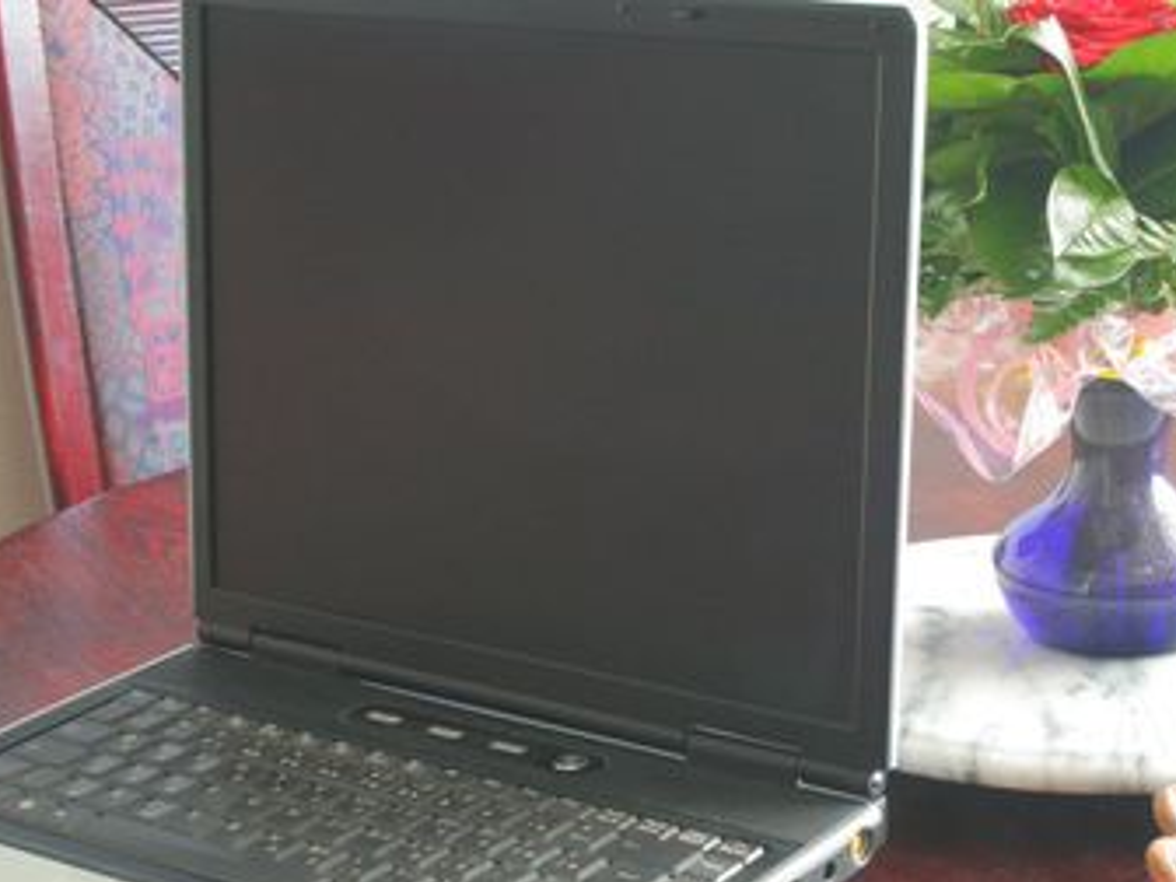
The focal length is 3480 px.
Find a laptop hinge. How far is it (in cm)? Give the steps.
Location: (775, 764)
Opposite edges: (684, 740), (883, 789)
Size in pixels = √((883 − 684)² + (789 − 740)²) = 205 px
True size ≈ 7.6 cm
Depth = focal length × true size ÷ size in pixels = 3480 × 7.6 ÷ 205 = 129.0 cm
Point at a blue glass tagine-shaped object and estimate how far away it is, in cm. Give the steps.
Location: (1114, 540)
Opposite edges: (1114, 379), (1118, 656)
Size in pixels = √((1118 − 1114)² + (656 − 379)²) = 277 px
True size ≈ 11.2 cm
Depth = focal length × true size ÷ size in pixels = 3480 × 11.2 ÷ 277 = 140.7 cm
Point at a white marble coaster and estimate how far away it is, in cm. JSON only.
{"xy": [1146, 698], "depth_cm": 136.6}
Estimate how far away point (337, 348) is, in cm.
139.4
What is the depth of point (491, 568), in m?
1.35
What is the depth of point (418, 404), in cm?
137.3
